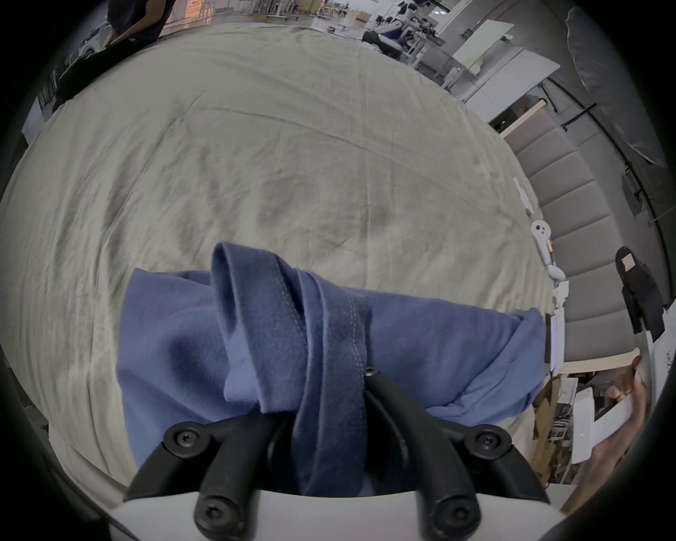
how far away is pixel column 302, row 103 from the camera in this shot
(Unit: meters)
About 0.167 m.
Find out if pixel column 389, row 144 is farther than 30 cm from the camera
No.
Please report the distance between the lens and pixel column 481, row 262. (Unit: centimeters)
Estimated at 20.7 cm.
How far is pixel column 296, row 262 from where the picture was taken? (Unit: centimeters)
13.5 cm or so.
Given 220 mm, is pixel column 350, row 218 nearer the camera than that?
Yes.
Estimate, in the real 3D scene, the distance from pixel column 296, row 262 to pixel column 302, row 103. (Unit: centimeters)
Looks like 18.2 cm.
